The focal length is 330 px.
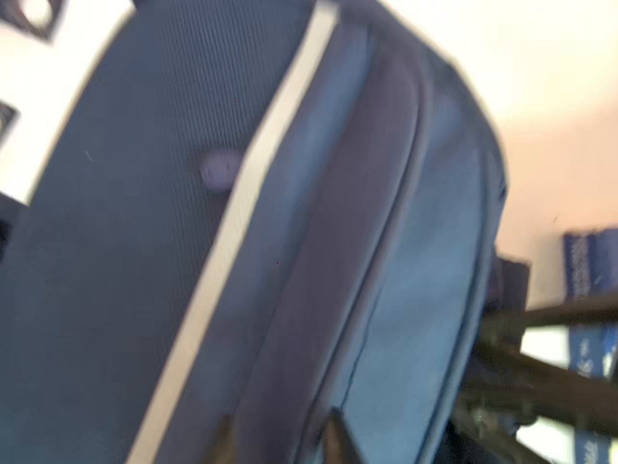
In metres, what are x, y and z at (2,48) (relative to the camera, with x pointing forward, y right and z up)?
(0.131, -0.135, 0.076)

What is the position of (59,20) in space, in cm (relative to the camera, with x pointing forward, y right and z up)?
(13.7, -11.2, 8.8)

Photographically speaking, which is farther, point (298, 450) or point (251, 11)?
point (251, 11)

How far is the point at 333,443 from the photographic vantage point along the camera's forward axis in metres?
0.077

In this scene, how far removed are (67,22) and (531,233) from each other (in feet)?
0.939

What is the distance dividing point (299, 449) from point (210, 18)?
0.153 m

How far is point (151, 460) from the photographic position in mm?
116

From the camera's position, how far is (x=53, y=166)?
0.129 m

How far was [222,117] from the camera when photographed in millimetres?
125

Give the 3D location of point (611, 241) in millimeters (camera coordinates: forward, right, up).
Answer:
(214, 172, -6)

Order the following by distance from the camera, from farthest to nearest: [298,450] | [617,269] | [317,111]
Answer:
[617,269] > [317,111] > [298,450]

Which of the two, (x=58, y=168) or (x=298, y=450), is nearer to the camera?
(x=298, y=450)

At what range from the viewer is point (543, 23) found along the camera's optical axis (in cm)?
25.5

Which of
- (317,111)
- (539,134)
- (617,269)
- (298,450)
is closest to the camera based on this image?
(298,450)

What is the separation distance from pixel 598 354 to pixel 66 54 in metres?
0.317

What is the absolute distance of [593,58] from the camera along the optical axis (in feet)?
0.844

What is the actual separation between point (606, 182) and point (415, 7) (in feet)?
0.554

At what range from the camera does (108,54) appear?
13.7 centimetres

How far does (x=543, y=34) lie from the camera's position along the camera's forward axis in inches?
9.99

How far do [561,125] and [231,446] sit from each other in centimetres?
27.9

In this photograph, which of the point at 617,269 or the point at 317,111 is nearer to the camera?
the point at 317,111

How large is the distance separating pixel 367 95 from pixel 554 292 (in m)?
0.199

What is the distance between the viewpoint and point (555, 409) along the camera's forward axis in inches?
4.81
